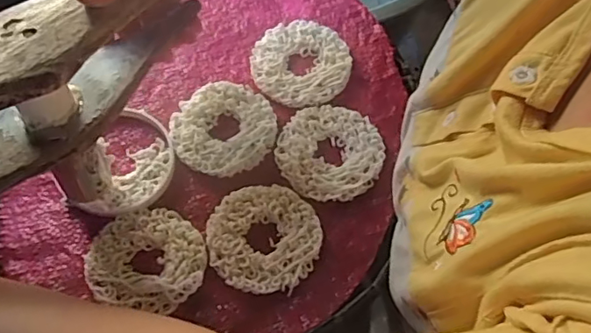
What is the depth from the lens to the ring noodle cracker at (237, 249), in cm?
39.1
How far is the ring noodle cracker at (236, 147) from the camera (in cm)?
42.9
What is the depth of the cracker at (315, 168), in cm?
42.1
